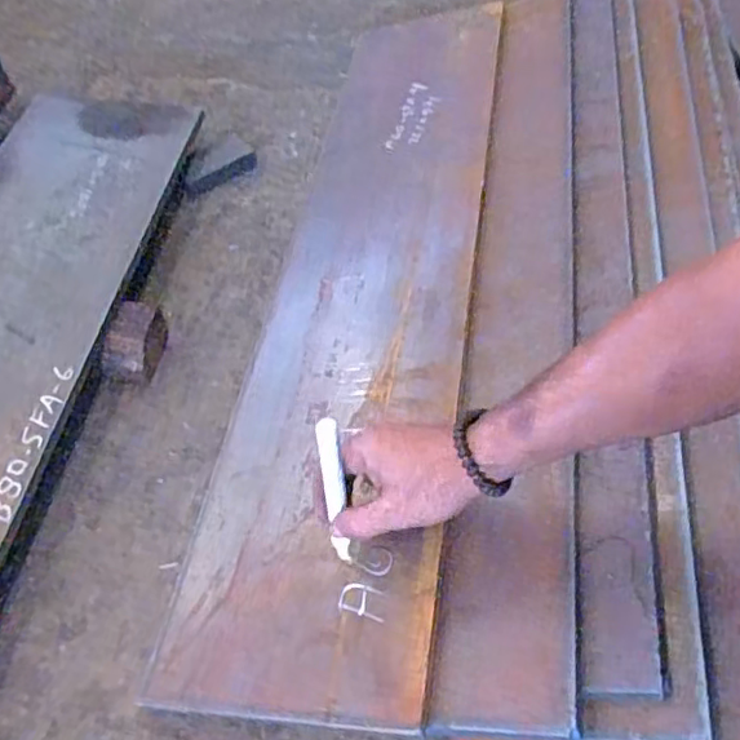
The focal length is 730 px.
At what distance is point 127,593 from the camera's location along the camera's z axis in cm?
61.7

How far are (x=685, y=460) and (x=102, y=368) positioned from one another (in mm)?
534

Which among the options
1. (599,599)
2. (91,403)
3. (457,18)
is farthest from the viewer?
(457,18)

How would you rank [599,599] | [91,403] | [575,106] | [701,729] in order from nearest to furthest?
[701,729], [599,599], [91,403], [575,106]

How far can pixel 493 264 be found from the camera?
722 mm

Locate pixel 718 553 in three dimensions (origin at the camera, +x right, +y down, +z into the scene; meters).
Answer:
(0.245, 0.129, 0.512)

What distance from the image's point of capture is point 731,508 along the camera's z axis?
52.8cm

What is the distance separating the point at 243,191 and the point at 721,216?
21.75 inches

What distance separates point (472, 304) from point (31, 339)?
1.389 ft

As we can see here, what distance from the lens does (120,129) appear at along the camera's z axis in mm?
891

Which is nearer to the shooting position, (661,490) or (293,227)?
(661,490)

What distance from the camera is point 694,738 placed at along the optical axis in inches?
17.24

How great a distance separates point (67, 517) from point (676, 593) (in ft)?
1.638

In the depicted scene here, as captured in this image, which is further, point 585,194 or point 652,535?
point 585,194

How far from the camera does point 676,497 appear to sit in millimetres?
531

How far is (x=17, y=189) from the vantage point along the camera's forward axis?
0.836m

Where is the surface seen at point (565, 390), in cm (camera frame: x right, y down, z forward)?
(11.9, 1.3, 44.5)

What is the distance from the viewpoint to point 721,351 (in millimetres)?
392

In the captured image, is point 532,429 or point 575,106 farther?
point 575,106

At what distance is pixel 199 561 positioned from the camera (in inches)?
24.28

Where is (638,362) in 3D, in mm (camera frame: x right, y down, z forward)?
(154, -4, 417)

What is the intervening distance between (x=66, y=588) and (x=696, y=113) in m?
0.784

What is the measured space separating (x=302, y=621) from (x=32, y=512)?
0.273 metres
